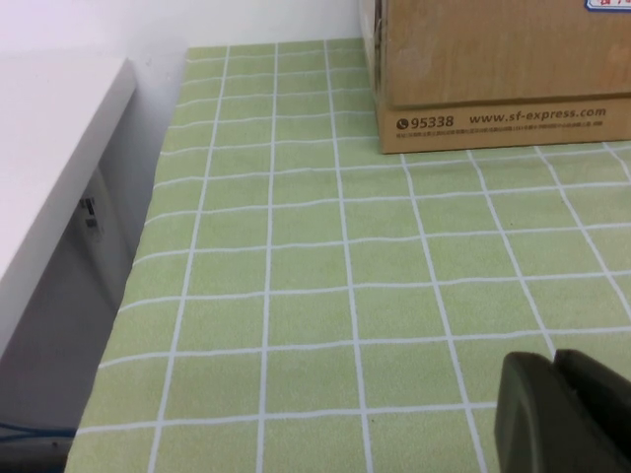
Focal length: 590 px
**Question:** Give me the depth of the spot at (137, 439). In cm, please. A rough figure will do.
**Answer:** 28 cm.

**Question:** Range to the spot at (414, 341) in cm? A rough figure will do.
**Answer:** 31 cm.

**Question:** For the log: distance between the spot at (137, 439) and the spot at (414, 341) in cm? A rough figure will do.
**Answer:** 14 cm.

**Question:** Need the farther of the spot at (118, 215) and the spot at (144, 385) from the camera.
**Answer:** The spot at (118, 215).

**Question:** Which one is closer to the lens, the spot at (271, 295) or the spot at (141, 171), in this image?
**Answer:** The spot at (271, 295).

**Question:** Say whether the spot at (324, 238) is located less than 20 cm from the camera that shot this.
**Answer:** No.

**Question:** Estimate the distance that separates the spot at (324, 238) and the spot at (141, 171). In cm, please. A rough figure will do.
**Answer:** 41 cm.

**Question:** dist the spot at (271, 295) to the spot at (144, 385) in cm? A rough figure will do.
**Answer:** 9 cm.

